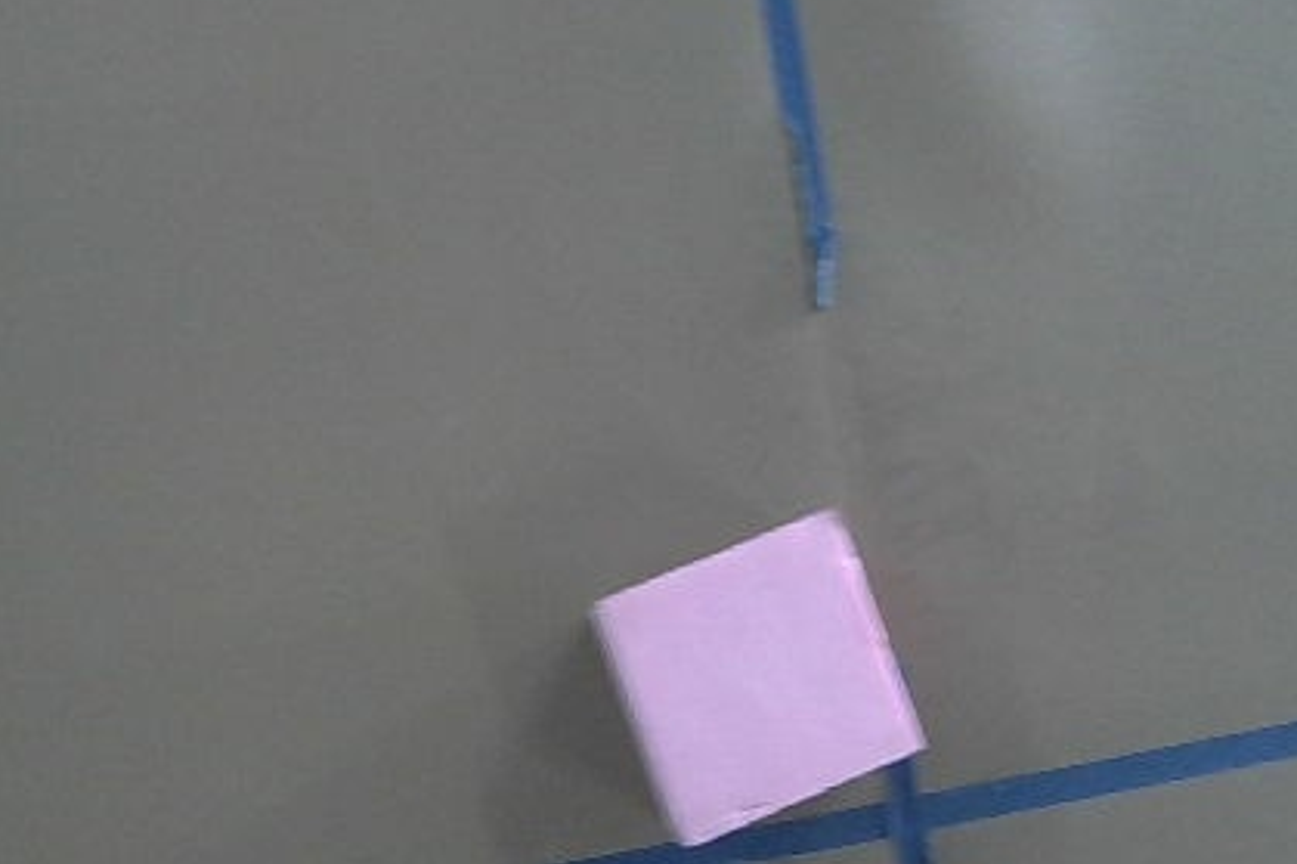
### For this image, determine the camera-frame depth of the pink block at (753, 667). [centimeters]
33.6cm or so.

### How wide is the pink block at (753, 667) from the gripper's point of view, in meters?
It's about 0.063m across.

